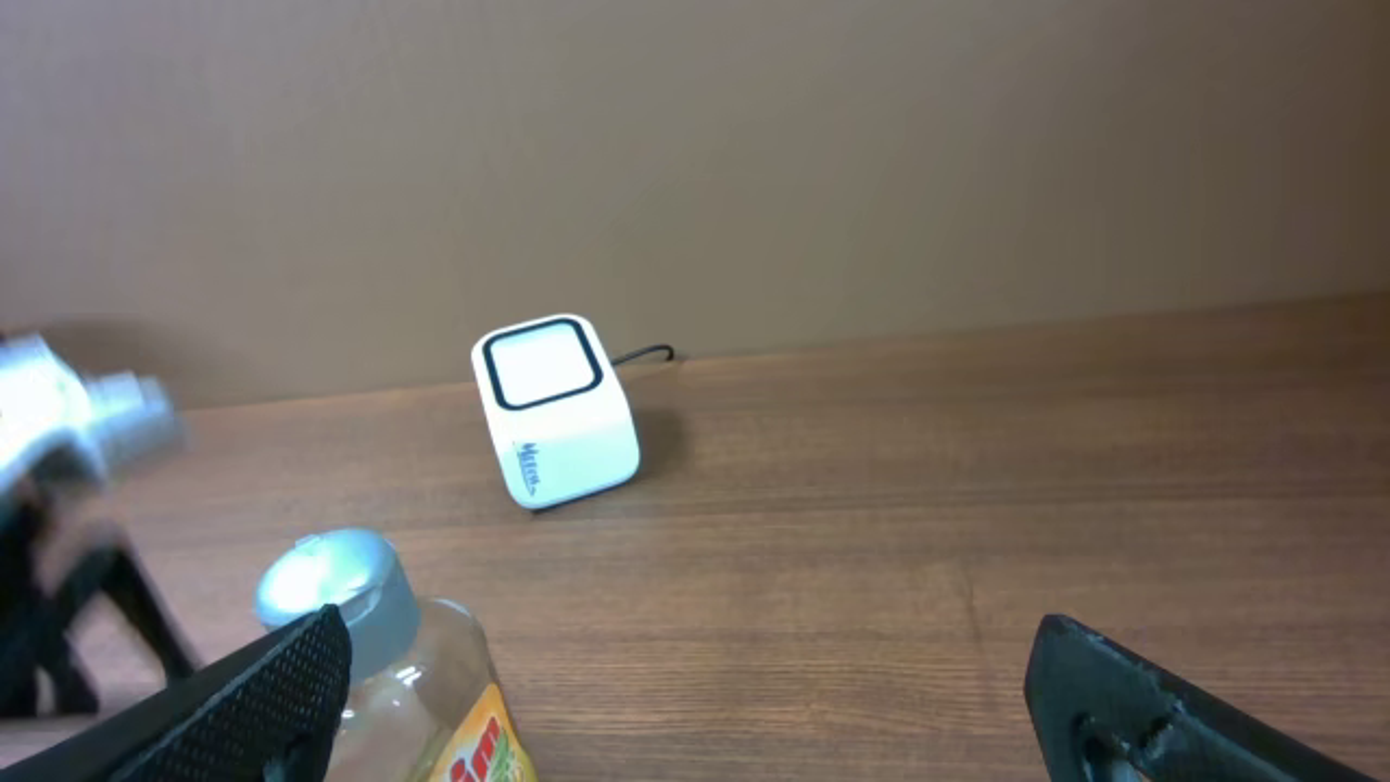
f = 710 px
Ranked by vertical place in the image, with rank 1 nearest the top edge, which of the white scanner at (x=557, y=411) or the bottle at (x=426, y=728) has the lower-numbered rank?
The white scanner.
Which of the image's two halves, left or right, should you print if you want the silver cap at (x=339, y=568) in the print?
Left.
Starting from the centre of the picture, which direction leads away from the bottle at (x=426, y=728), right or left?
Right.
